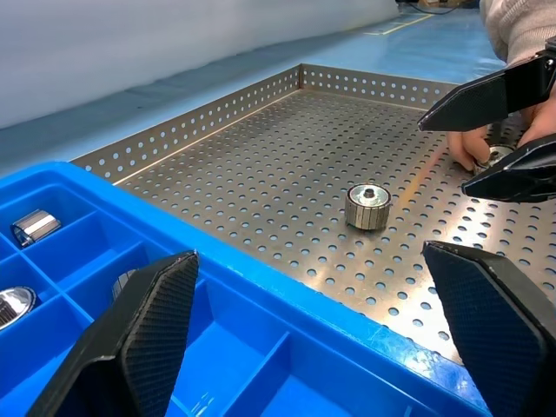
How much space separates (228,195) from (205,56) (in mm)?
535

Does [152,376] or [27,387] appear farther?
[27,387]

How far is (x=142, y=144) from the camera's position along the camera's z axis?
1.236 feet

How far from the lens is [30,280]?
0.694 feet

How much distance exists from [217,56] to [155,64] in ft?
0.519

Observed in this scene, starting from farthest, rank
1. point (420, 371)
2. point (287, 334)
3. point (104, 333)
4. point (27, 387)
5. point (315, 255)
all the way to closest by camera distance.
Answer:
point (315, 255), point (27, 387), point (287, 334), point (420, 371), point (104, 333)

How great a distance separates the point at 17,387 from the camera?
0.573 ft

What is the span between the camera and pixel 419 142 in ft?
1.286

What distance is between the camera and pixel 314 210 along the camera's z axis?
0.297 m

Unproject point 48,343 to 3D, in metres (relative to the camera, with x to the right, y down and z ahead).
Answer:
(-0.125, 0.071, 0.181)

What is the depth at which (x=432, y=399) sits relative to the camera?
11.7 cm

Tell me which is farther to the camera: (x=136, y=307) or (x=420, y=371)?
(x=420, y=371)

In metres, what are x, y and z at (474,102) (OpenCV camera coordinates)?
(0.117, -0.066, 0.202)

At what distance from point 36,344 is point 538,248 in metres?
0.330

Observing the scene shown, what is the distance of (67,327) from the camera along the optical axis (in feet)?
0.612

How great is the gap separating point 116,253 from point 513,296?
25.3 centimetres

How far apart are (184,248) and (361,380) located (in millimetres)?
108

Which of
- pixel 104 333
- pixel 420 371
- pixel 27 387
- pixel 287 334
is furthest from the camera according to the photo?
pixel 27 387

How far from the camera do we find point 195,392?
17.1 centimetres

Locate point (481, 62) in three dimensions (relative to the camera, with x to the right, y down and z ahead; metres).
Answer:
(0.386, -0.286, 0.642)

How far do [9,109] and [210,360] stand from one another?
1.766 ft

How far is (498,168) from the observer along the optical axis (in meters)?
0.141

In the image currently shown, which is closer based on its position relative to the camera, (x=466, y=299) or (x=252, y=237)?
(x=466, y=299)
